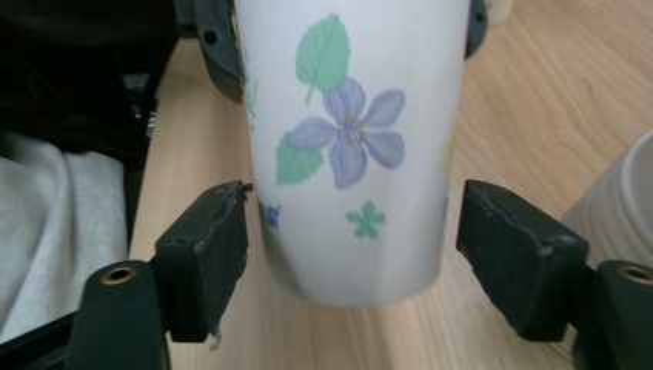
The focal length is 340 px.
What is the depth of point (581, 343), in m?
0.065
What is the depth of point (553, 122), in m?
0.235
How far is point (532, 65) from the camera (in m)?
0.270
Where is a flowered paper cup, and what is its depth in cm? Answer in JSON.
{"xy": [351, 63], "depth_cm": 7.2}
